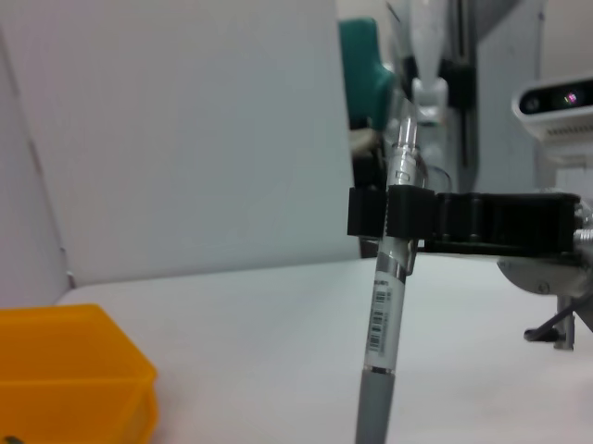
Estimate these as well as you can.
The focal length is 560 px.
### How much deeper does the spot at pixel (443,104) sit in the image than the spot at pixel (295,87)? Measure in meters.
1.018 meters

### Guess how far the spot at pixel (303,128) is from the lens. Measure in meters.
0.695 meters

### Camera distance of the spot at pixel (307,211)? Measure in meters.
0.731 meters

### Distance of the spot at pixel (29,192) from camera < 2 meters? Write 1 for yes and 0 for no.
1

### i need the depth for the spot at pixel (359,255)
Measure in meters.
0.753 meters

### How much is the distance from the spot at pixel (303,128) to the spot at pixel (533,411)? Measure in meters.
0.406 meters

### Using depth, how far is the spot at pixel (29,192) from the spot at pixel (359,255)? Measure in meters.
0.423 meters

### Determine whether the spot at pixel (533,411) is located at a distance greater than 0.76 meters from the camera. Write 1 for yes and 0 for no.
0

